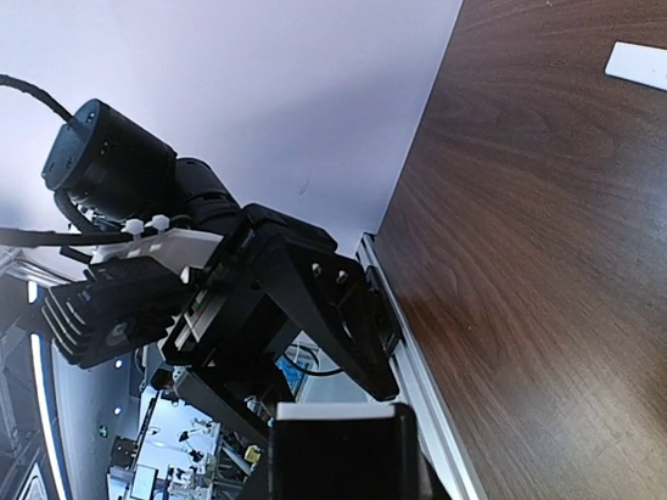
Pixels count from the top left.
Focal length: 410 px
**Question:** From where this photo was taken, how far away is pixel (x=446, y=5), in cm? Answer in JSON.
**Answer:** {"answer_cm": 61.1}

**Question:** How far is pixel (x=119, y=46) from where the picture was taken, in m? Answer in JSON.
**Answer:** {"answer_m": 0.602}

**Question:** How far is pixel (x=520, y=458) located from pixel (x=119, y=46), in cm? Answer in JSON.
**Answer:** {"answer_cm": 80.4}

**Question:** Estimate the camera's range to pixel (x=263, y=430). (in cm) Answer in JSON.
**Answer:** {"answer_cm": 17.8}

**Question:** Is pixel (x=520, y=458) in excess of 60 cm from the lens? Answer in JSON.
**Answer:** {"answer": false}

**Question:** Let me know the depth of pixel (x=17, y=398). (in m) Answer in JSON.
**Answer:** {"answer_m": 3.396}

